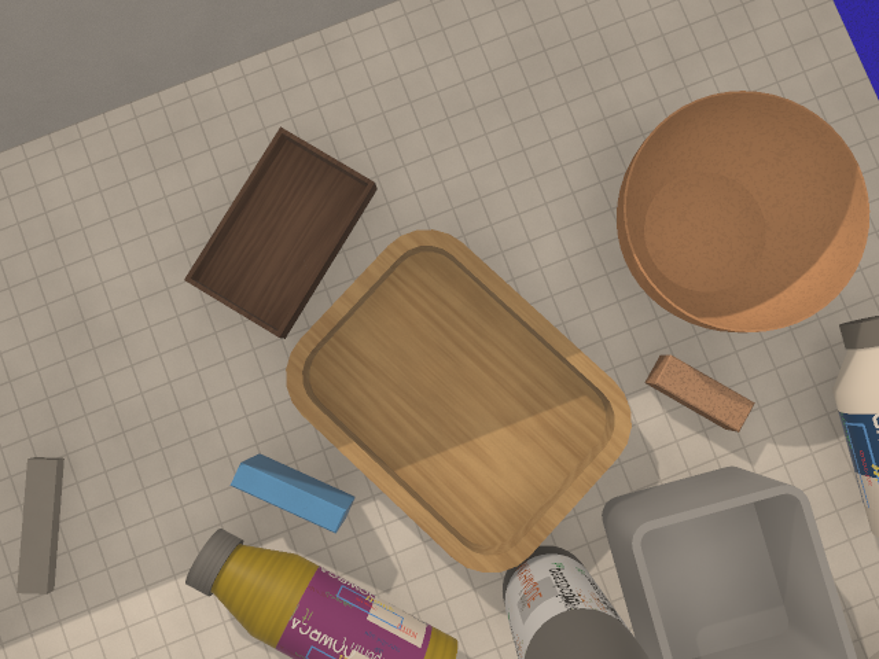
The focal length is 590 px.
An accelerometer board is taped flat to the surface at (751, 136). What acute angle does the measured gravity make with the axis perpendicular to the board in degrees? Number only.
57
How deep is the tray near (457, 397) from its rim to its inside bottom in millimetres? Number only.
16
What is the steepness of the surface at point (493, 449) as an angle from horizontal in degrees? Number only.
0
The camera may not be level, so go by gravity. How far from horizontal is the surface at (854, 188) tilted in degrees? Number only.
87
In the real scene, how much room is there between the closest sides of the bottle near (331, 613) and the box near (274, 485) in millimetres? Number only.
22
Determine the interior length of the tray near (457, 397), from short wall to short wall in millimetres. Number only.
144
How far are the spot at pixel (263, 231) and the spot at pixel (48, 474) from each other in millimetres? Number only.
176
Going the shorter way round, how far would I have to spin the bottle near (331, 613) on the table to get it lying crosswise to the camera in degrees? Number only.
27
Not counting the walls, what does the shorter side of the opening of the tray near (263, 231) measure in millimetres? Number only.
56
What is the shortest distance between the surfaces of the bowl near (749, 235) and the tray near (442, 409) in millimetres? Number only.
43
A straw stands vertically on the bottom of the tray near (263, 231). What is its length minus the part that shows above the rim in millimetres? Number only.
10
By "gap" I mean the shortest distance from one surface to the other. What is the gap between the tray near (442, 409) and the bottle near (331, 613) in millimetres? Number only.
36
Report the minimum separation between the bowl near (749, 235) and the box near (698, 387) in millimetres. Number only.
21
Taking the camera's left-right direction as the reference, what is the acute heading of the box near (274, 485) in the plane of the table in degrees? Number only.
24
